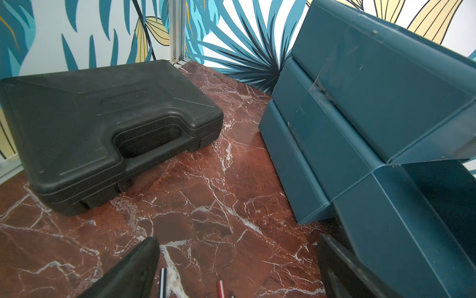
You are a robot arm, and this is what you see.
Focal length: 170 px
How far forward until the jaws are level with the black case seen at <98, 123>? Still 13.0 cm.
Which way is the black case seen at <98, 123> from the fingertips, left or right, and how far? That's 16.8 cm left.
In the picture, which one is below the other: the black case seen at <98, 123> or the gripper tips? In the picture, the gripper tips are below the black case seen at <98, 123>.
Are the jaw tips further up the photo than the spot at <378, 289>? Yes.
